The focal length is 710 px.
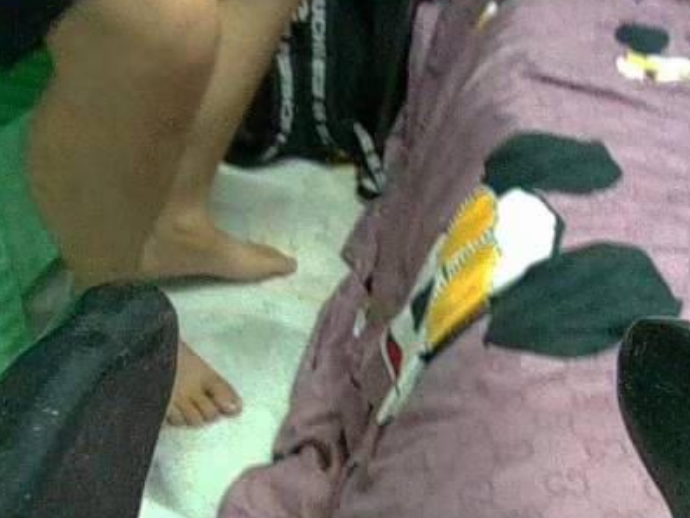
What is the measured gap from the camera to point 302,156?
4.124 feet

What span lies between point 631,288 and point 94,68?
1.204 ft

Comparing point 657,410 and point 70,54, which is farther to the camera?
point 70,54

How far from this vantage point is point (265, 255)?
0.987m

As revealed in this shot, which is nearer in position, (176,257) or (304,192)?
(176,257)

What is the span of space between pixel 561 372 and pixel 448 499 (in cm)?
7.9

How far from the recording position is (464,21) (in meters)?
1.038

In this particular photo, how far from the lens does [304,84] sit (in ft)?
3.825

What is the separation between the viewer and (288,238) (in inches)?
42.55

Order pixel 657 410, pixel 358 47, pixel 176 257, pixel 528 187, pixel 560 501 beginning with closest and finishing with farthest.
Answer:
pixel 657 410 < pixel 560 501 < pixel 528 187 < pixel 176 257 < pixel 358 47

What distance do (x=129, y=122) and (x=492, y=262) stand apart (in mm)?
276

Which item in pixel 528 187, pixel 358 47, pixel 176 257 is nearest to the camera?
pixel 528 187

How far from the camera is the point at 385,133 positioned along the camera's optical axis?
1.246 metres

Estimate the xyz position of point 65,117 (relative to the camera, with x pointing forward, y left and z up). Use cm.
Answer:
(51.7, 20.2, 10.2)

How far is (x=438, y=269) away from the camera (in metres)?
0.479

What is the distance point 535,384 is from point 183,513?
0.507m

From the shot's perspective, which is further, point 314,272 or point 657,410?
point 314,272

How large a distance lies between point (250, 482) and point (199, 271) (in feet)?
1.223

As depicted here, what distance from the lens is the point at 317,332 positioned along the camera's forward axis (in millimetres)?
901

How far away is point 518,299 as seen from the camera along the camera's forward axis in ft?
1.209

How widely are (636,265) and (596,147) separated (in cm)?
16.1

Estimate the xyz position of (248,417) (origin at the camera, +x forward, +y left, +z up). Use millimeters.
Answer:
(806, 111, -182)

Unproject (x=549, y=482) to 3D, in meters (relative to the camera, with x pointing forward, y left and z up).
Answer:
(0.253, -0.074, -0.081)
